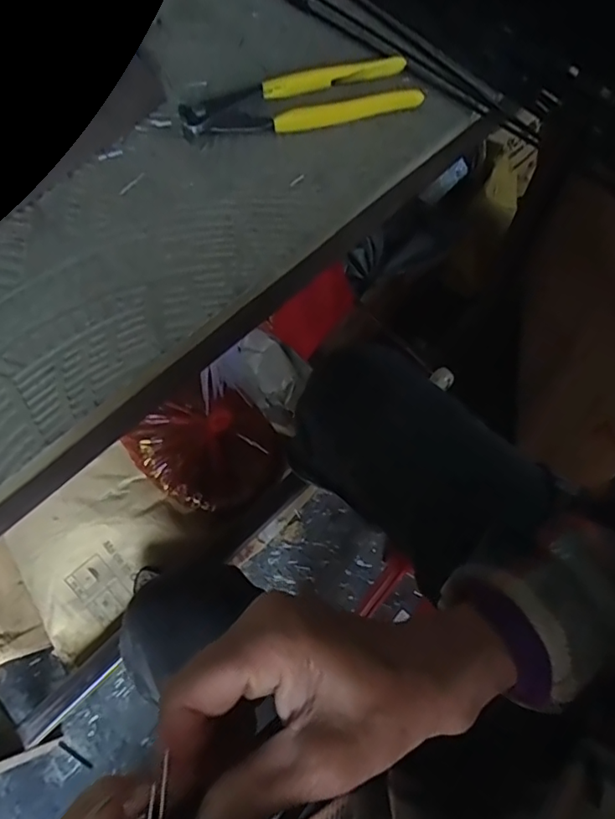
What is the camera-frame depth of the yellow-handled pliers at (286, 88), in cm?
37.6
